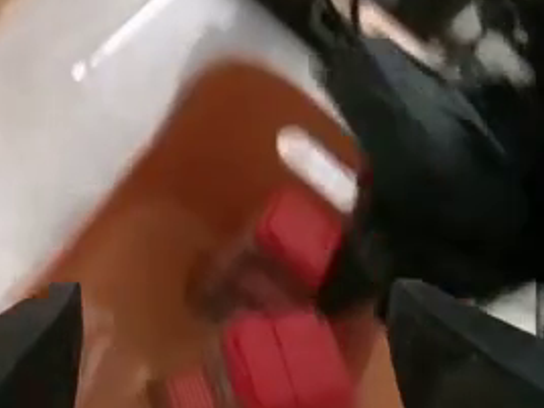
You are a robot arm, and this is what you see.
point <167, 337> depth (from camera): 0.371 m
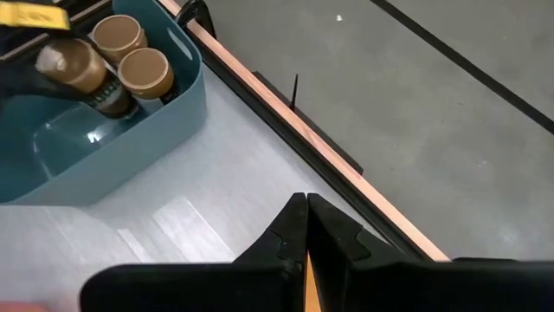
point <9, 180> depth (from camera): 0.327 m
